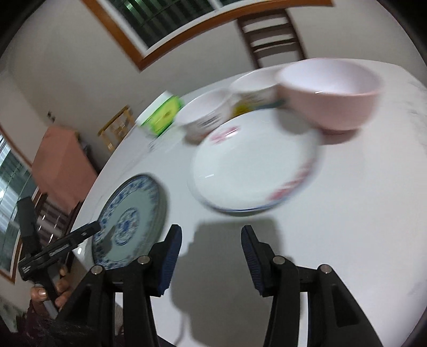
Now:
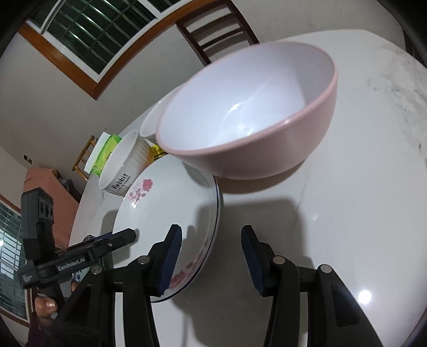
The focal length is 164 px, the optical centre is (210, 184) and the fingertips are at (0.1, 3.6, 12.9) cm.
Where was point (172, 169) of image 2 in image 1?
[261, 121]
